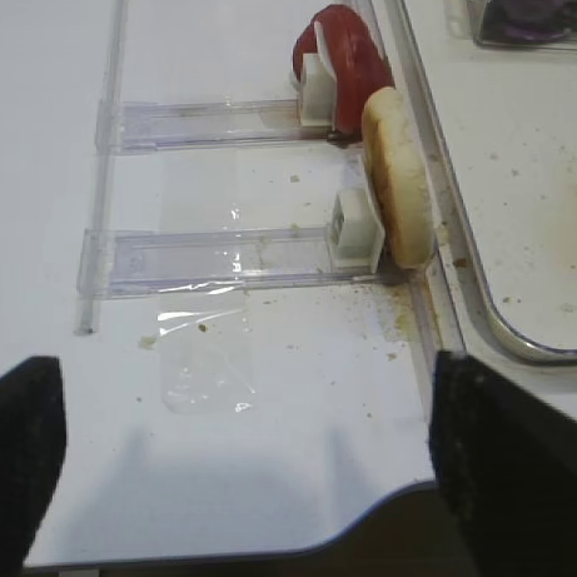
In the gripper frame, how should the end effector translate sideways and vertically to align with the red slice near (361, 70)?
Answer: Right: 65 mm; up: 41 mm.
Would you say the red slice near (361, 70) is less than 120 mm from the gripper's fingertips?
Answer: Nope.
